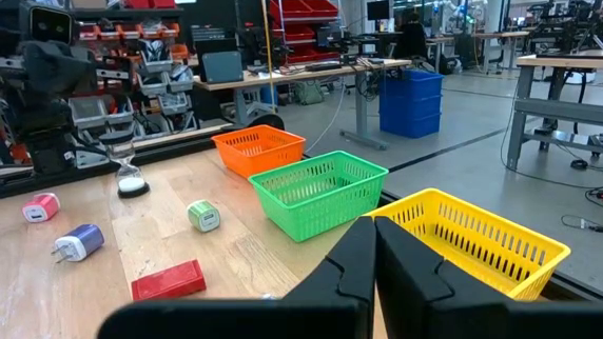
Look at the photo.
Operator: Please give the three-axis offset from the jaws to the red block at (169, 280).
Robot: left 172 mm; down 154 mm; forward 172 mm
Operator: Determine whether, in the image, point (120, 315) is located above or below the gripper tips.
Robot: below
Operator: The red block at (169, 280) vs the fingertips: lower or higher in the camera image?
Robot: lower
